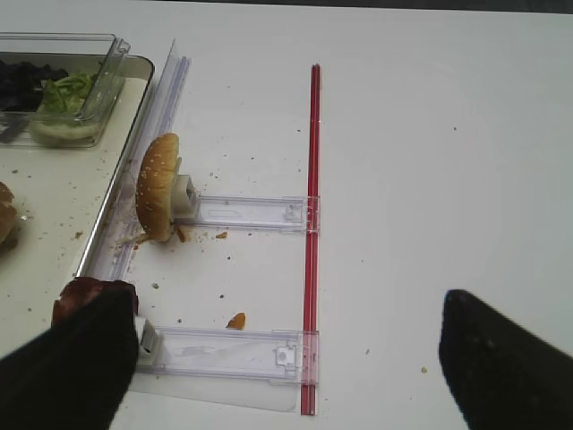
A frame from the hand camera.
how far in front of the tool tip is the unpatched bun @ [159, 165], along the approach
Close to 0.23 m.
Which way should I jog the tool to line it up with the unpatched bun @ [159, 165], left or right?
The answer is left.
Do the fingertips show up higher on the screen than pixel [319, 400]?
Yes.
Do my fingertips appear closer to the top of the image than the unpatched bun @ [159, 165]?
No.
